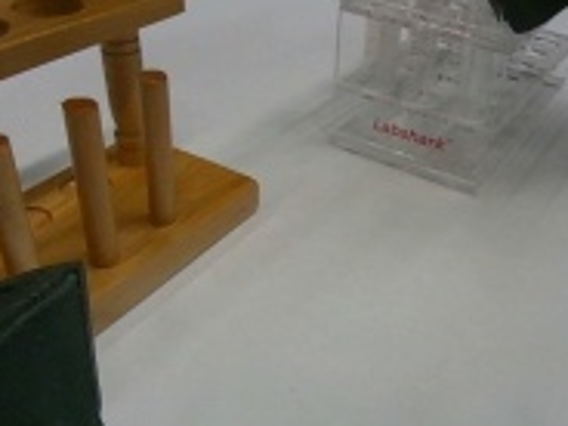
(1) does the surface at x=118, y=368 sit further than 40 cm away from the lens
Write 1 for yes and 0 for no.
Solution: 0
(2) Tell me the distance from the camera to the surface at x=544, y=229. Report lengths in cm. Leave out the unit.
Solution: 28
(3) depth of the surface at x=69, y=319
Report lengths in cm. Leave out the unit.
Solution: 8
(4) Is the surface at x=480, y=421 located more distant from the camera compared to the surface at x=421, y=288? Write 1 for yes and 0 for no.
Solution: 0
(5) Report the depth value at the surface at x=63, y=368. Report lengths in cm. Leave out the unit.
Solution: 7
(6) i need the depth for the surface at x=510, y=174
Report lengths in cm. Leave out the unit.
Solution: 32
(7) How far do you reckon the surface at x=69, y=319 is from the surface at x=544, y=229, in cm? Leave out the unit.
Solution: 25
